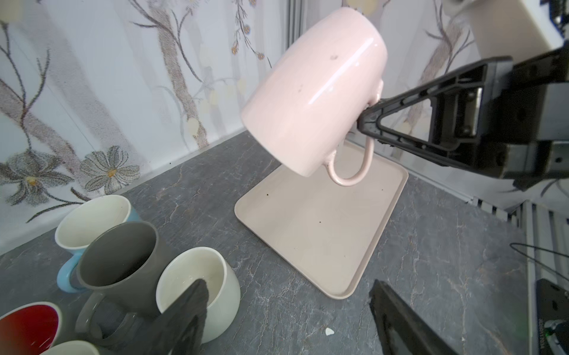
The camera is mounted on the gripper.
right or left: where does the plain white glossy mug near x=200, y=263 have to go to get to the pale pink ceramic mug near x=303, y=109?
Answer: right
The plain white glossy mug near x=200, y=263 stays where it is. Does the pale pink rectangular tray near x=321, y=222 need to be moved left or right to reach it?
Answer: left
The pale pink ceramic mug near x=303, y=109 is fixed in place. Closer to the camera or farther from it: which way does the pale pink rectangular tray near x=321, y=222 have to go to reach it?
Answer: closer
